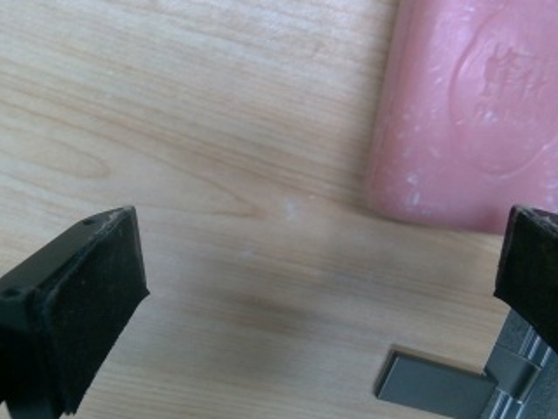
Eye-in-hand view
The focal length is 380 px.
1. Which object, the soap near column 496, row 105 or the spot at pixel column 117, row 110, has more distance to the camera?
The spot at pixel column 117, row 110
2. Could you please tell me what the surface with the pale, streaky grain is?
A wood-grain tabletop
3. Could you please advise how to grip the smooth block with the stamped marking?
Gently but firmly, by its opposite sides
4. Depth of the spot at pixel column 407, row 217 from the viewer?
100 millimeters
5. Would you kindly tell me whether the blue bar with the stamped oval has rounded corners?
It does, but the bar is pink, not blue
